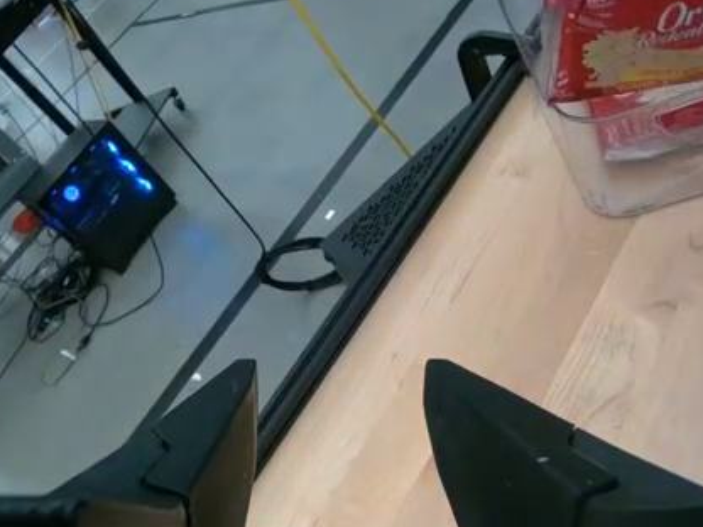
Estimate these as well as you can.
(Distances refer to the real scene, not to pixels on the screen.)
What is the Euclidean distance between the spot at 174,127 and the spot at 58,340? A rough figure will do.
Answer: 1.4 meters.
Estimate the camera's range to the spot at 58,340. A rough figure will do.
Answer: 2.3 meters.
Depth estimate for the spot at 430,355, please. A rough figure will do.
Answer: 0.4 meters.
How much distance separates the camera from the spot at 328,130? A rough figure will do.
Answer: 2.4 meters.
whether the spot at 288,379 is farther from the viewer than the spot at 252,223
Answer: No.
